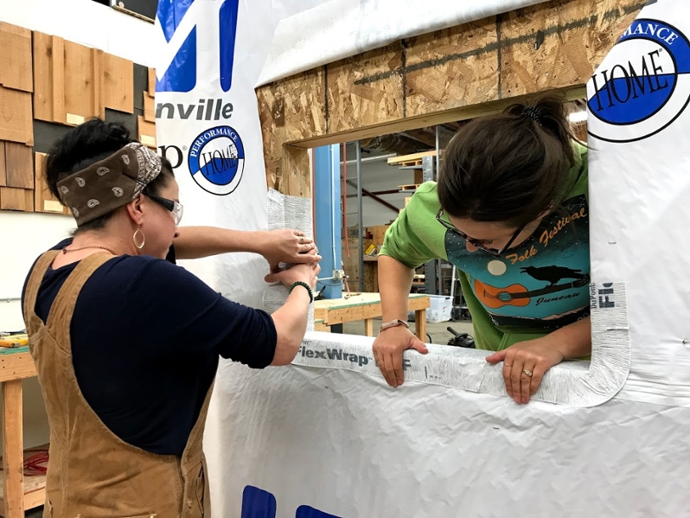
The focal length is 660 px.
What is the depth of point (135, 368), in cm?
105.8
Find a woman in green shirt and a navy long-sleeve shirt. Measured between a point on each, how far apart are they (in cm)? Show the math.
Woman in green shirt: at (501, 243), depth ≈ 115.1 cm
Navy long-sleeve shirt: at (153, 345), depth ≈ 104.3 cm
Offset in the image plane ≈ 59.6 cm
Depth offset = 115.1 - 104.3 = 10.8 cm
Total distance = √(offset in the image plane² + depth offset²) = √(59.6² + 10.8²) = 60.6 cm
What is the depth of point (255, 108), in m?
1.483
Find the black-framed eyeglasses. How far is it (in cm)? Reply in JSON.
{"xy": [475, 241], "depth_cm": 116.9}
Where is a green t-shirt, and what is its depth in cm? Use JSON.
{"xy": [514, 275], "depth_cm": 118.8}
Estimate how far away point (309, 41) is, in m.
1.333
